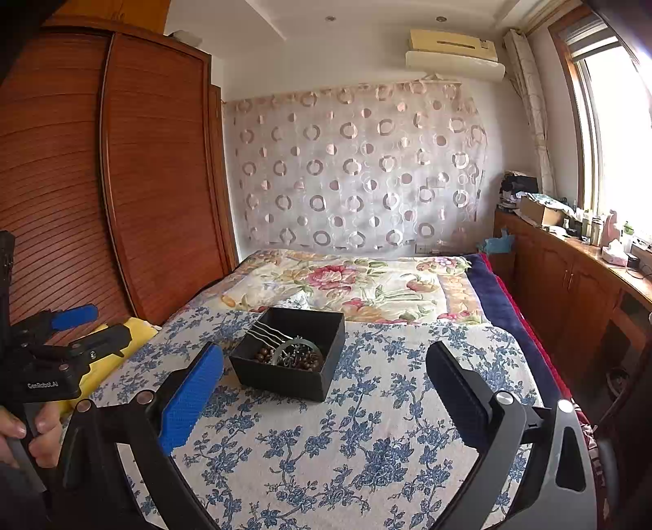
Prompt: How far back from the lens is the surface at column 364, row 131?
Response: 184.5 centimeters

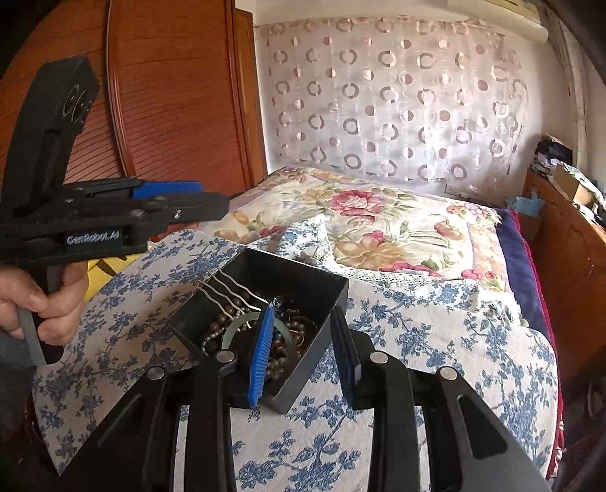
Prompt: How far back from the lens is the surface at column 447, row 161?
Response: 152.9 centimeters

